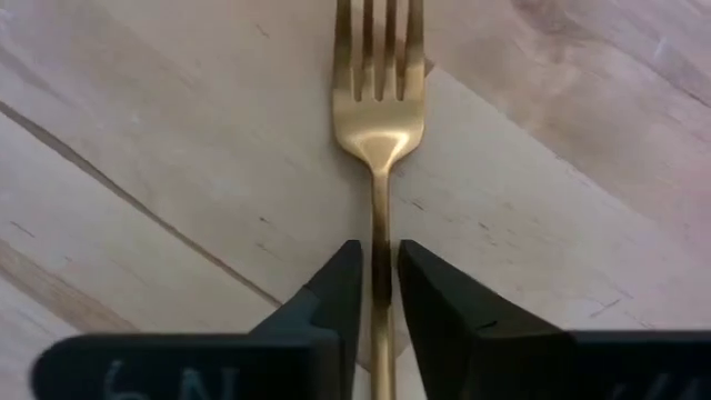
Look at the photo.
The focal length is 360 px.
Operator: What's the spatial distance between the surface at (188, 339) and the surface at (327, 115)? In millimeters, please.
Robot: 64 millimetres
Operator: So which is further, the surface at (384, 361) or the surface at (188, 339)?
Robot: the surface at (384, 361)
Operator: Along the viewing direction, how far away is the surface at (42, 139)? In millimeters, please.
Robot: 89 millimetres
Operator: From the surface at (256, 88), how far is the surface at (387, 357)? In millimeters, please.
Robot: 74 millimetres
